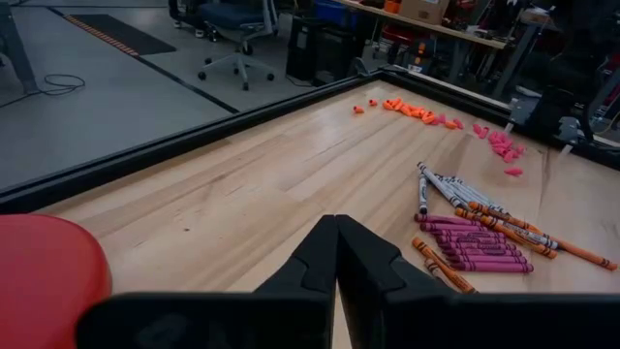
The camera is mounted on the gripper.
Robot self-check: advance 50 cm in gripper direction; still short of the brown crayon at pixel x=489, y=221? no
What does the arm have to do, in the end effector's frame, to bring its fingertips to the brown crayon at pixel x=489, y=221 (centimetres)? right 20 cm, down 12 cm, forward 23 cm
